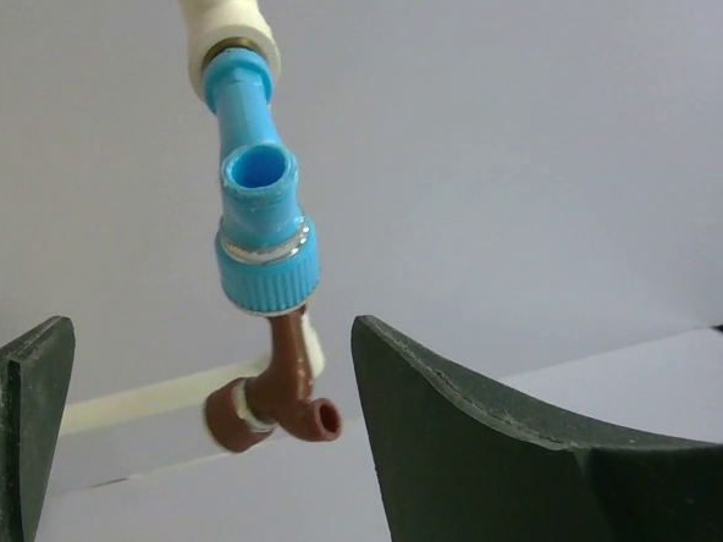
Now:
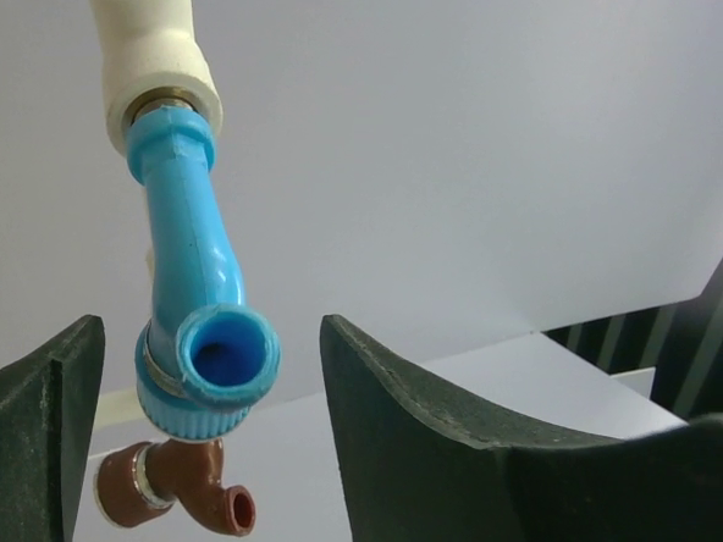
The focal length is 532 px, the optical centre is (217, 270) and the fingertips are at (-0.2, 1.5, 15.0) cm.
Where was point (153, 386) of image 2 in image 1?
[232, 262]
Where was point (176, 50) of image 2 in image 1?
[237, 11]
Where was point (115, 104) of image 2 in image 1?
[193, 57]
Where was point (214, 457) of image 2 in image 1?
[303, 380]
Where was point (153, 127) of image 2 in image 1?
[219, 64]
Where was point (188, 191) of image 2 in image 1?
[245, 104]
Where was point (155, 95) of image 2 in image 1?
[223, 46]
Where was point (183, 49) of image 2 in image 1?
[244, 9]
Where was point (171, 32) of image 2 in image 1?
[235, 0]
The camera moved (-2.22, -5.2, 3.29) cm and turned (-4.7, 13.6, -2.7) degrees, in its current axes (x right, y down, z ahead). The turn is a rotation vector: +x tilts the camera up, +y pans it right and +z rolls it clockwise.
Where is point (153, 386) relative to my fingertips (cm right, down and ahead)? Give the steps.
In image 1: (232, 262)
Lens distortion: small
With the camera's turn undone = (232, 262) rotated by (4.7, -13.6, 2.7) degrees = (105, 215)
Disparity in y = 215 - 386 = -171 px
Pixels from centre = 215 - 270 = -55 px
Depth = (focal length * move down - pixels from centre * move ahead) / disparity = (532 * (-5.2) - (-55) * 3.29) / (-171) = (-2766.4 - (-180.95)) / (-171) = -2585.45 / (-171) = 15.1 cm
Right of the camera = (x - centre x) * depth / focal length = (153 - 217) * 15.1 / 532 = -1.8 cm
Down from the camera = (y - centre y) * depth / focal length = (386 - 270) * 15.1 / 532 = 3.3 cm
Offset = (right, down, depth) - fingertips = (-1.8, 3.3, 15.1) - (-0.2, 1.5, 15.0) = (-1.6, 1.8, 0.1) cm
If I closed now, would that point be between the fingertips? maybe
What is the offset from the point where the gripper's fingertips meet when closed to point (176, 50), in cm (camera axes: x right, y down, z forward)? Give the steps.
In image 1: (237, 11)
Lens distortion: small
With the camera's turn undone = (237, 11) rotated by (4.7, -13.6, 2.7) degrees = (121, -52)
Disparity in y = -52 - 50 = -102 px
Pixels from centre = -52 - 270 = -322 px
Depth = (focal length * move down - pixels from centre * move ahead) / disparity = (532 * (-5.2) - (-322) * 3.29) / (-102) = (-2766.4 - (-1059.38)) / (-102) = -1707.02 / (-102) = 16.7 cm
Right of the camera = (x - centre x) * depth / focal length = (176 - 217) * 16.7 / 532 = -1.3 cm
Down from the camera = (y - centre y) * depth / focal length = (50 - 270) * 16.7 / 532 = -6.9 cm
Offset = (right, down, depth) - fingertips = (-1.3, -6.9, 16.7) - (-0.2, 1.5, 15.0) = (-1.1, -8.4, 1.7) cm
If I closed now, would that point be between the fingertips? no
